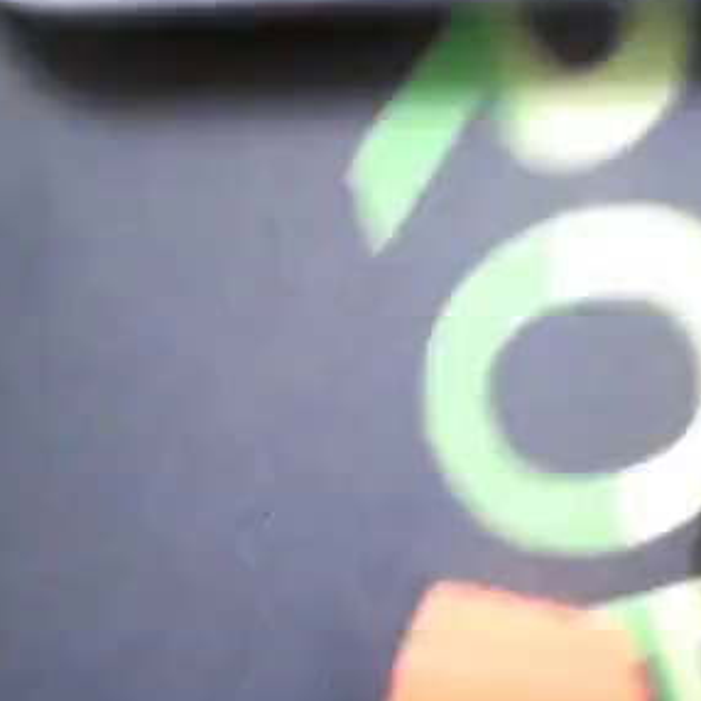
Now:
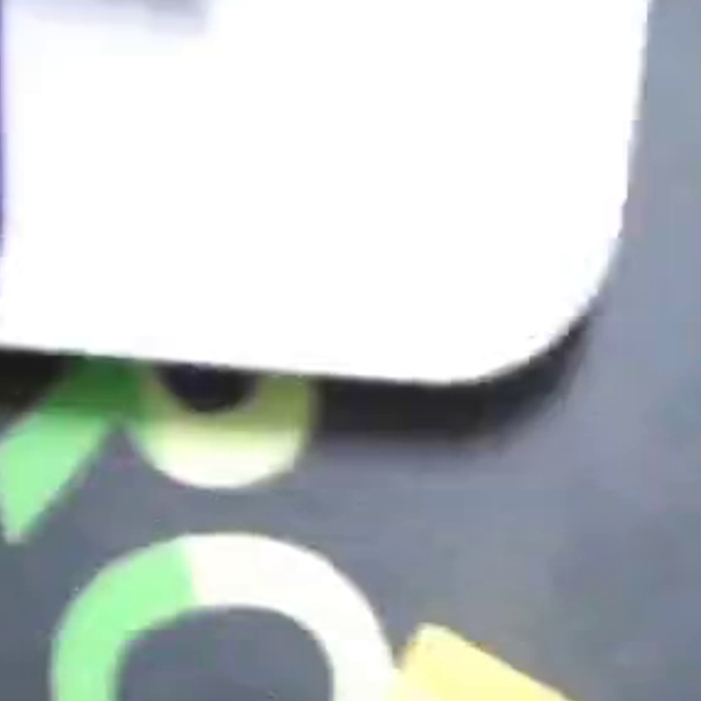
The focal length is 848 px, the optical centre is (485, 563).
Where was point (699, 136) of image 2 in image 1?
out of view
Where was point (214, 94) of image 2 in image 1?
out of view
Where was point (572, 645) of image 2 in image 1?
out of view
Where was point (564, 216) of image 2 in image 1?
out of view
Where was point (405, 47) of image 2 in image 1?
out of view
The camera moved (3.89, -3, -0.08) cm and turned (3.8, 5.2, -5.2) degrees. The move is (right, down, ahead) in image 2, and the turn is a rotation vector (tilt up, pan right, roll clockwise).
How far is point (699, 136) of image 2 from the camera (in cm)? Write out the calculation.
In image 1: out of view, so can't triangulate
Estimated depth ≈ 9.7 cm
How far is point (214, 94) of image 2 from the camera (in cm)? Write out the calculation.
In image 1: out of view, so can't triangulate
Estimated depth ≈ 9.4 cm
